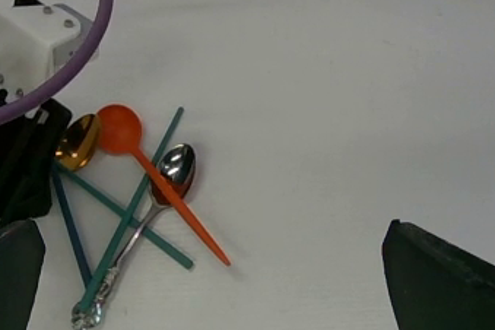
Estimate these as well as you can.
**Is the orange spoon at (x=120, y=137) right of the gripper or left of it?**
left

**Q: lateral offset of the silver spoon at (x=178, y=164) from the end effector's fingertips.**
left 1.0 inches

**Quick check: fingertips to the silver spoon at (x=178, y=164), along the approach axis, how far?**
8.2 inches

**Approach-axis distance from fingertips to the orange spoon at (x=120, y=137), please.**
9.6 inches

